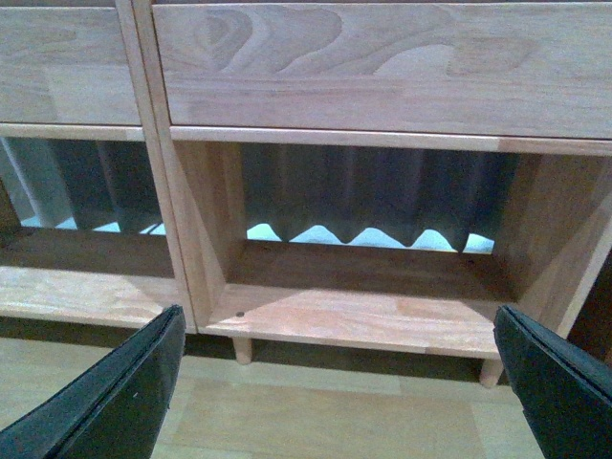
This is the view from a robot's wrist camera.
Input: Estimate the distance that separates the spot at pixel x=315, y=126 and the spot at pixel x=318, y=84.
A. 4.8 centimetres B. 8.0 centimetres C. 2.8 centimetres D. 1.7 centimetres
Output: A
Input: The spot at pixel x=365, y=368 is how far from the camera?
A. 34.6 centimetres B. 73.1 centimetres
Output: B
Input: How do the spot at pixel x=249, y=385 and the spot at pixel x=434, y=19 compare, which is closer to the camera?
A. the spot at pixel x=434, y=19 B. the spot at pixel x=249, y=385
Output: A
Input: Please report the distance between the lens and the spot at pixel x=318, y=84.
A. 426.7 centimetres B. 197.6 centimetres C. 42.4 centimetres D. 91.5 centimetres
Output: C
